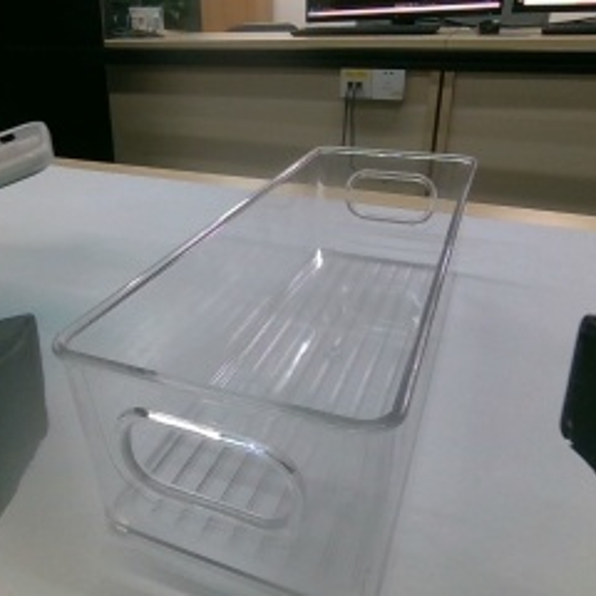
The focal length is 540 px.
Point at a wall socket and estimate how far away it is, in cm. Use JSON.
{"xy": [378, 83], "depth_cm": 140.0}
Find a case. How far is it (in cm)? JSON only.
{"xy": [247, 361], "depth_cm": 26.9}
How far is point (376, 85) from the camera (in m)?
1.404
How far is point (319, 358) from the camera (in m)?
0.268
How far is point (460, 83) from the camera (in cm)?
134.6
